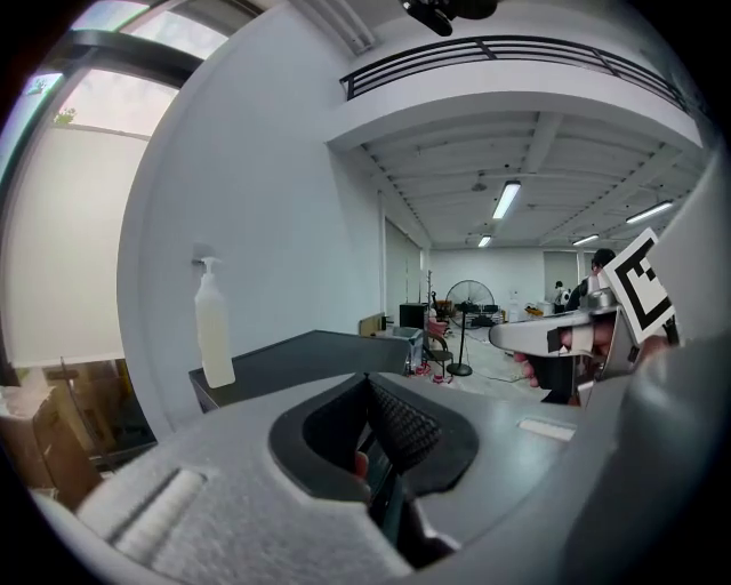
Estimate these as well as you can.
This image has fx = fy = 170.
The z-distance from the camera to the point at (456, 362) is 8.3 feet.
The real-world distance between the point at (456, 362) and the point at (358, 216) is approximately 8.7 feet.
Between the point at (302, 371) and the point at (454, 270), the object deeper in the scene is the point at (454, 270).
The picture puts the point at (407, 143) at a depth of 4.8 feet.
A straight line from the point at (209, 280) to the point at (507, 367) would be 11.0 feet long.
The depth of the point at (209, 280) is 1.0 feet.
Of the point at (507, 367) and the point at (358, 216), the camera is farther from the point at (507, 367).
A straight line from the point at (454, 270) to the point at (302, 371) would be 17.3 feet long.
